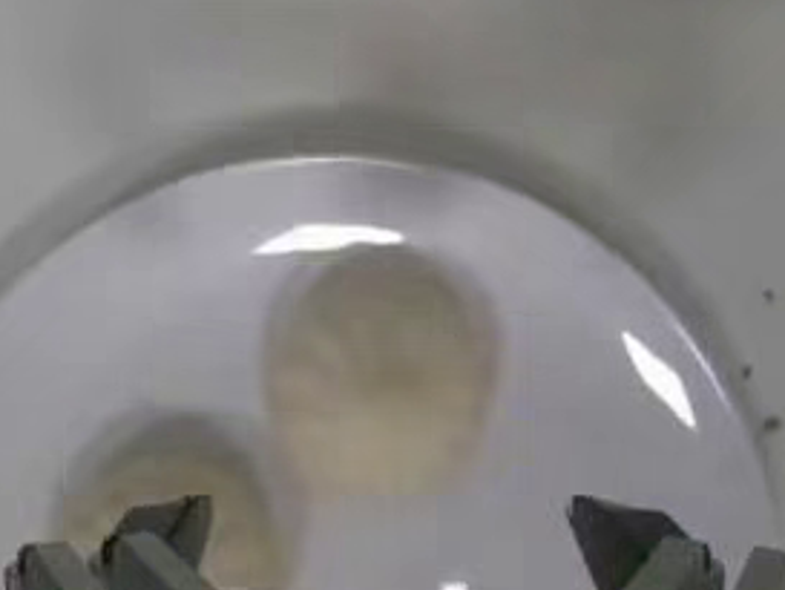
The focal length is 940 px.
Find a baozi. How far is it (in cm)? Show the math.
Pixel: (380, 366)
Edges: (380, 248), (380, 493)
Apparent size = 493 - 248 = 245 px
True size ≈ 8.8 cm
Depth = focal length × true size / apparent size = 940 × 8.8 / 245 = 33.8 cm
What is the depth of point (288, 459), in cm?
33.8
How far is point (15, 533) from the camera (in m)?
0.323
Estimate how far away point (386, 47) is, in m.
0.358
